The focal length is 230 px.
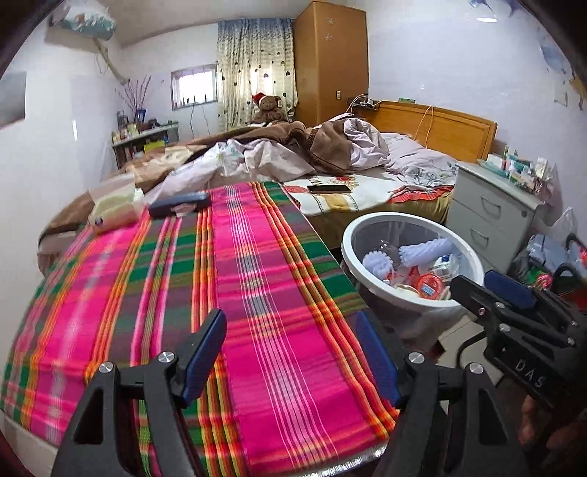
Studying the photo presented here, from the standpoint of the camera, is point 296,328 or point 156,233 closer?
point 296,328

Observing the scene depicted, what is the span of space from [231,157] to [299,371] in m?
0.785

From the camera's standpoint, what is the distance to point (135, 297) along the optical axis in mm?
245

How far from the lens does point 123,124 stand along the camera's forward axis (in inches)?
68.25

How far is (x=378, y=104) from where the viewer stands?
1.508 m

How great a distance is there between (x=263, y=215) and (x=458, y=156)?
47.55 inches

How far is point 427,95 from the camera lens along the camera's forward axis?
41.47 inches

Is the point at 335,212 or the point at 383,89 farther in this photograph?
the point at 383,89

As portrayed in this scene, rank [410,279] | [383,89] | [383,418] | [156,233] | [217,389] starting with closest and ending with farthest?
[383,418] → [217,389] → [410,279] → [156,233] → [383,89]

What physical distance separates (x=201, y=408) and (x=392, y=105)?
1.982 meters

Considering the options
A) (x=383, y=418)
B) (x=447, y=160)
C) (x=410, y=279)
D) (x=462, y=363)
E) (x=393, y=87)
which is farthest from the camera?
(x=393, y=87)

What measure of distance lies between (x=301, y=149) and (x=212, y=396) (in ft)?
3.160

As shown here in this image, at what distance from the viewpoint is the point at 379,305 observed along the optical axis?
0.849ft

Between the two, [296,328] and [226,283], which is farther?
[226,283]

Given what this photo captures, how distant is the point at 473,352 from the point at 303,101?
2.516 meters

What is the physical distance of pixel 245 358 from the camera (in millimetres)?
186

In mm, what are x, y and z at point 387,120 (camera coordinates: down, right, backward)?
(-1068, 779, -1463)

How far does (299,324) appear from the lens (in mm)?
218

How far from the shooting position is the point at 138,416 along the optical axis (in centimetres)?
12.5

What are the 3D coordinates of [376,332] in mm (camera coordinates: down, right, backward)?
(35, 38, -91)

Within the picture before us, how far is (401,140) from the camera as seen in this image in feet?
3.752

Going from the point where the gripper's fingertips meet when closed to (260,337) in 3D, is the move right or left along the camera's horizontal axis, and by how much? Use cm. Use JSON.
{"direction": "left", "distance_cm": 2.8}

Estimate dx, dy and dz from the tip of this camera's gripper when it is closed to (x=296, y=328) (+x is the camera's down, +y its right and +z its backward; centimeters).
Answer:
(3.9, 0.6, -8.3)

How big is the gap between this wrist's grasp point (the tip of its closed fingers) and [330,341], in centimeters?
9.4

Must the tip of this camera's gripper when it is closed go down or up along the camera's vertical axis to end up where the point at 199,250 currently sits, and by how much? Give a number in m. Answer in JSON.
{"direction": "up", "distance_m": 0.040}

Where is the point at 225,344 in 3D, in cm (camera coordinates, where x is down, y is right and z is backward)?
(8.6, -6.1, -19.6)

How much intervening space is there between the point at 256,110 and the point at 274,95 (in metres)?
0.283
